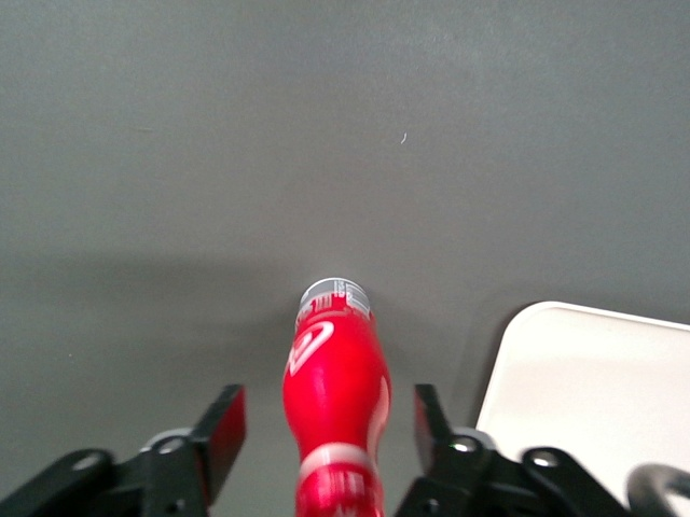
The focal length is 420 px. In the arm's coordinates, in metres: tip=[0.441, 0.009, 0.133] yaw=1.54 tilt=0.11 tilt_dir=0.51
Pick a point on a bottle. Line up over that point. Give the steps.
Bottle: at (334, 377)
Where the gripper would land: (323, 401)
Gap right in the picture ≈ 0.004 m
Gap up in the picture ≈ 0.015 m
Picture right, in the arm's axes = (cos(yaw), sin(yaw)) = (cos(1.54), sin(1.54)) = (0.031, 1.000)
Picture up, in the arm's axes = (-sin(yaw), cos(yaw)) = (-1.000, 0.031)
Move = gap right · picture right + gap up · picture up = 0.004 · (0.031, 1.000) + 0.015 · (-1.000, 0.031) = (-0.015, 0.004) m
Target = tip + move = (0.441, 0.009) + (-0.015, 0.004) = (0.426, 0.013) m
Distance to move = √((-0.015)² + 0.004²) = 0.016 m
Lined up before moving (within 0.02 m)? 0.016 < 0.02, so yes
